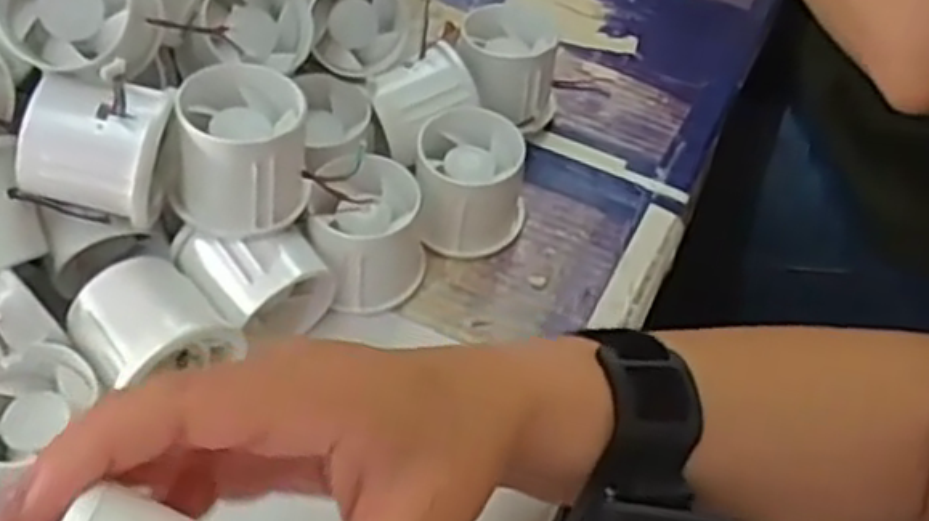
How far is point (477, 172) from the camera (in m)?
0.468
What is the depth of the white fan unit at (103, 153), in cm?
40.8
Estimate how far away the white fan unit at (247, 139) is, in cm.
42.2
